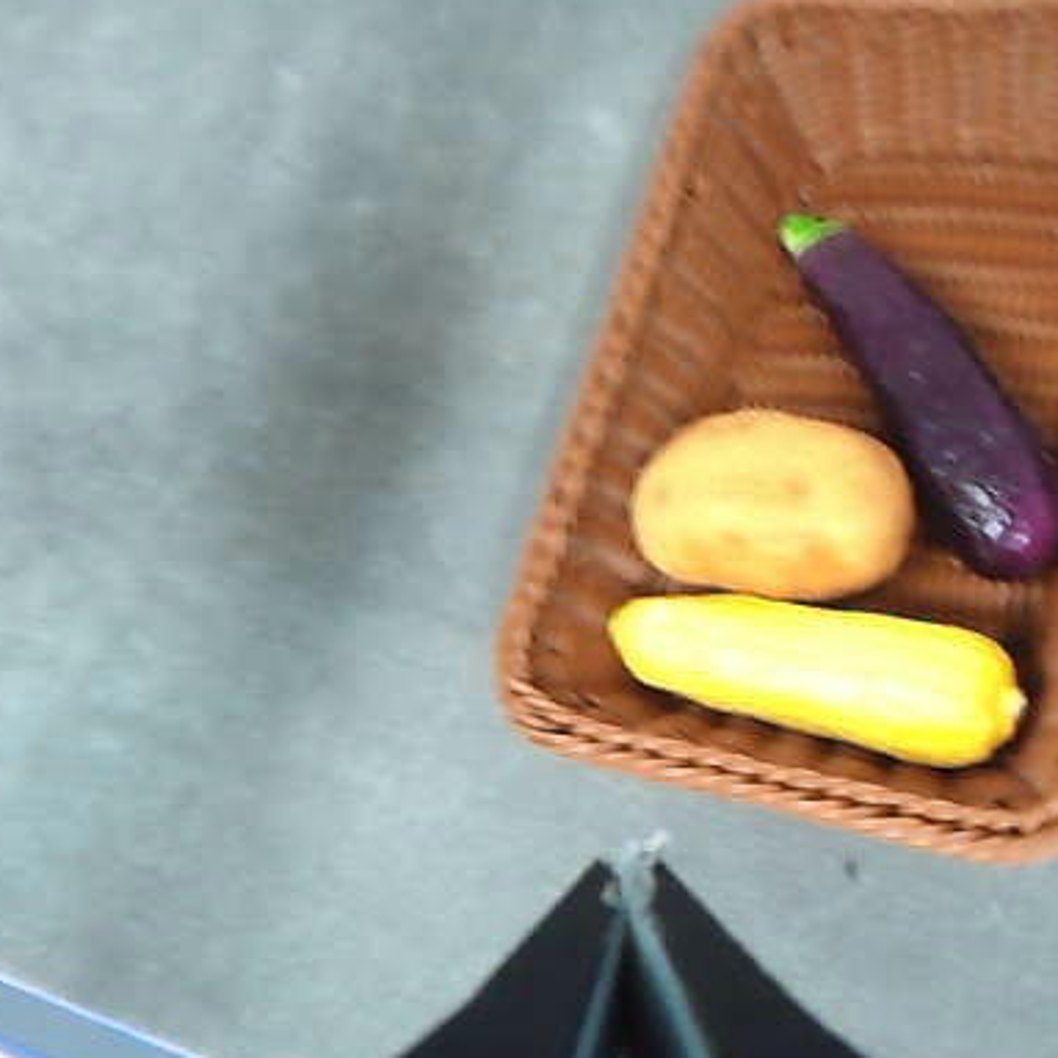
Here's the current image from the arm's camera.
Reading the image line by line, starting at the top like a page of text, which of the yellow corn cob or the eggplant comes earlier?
the eggplant
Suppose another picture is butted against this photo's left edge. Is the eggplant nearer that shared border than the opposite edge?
no
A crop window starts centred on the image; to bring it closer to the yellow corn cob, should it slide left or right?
right
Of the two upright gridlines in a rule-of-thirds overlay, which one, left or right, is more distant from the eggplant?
left
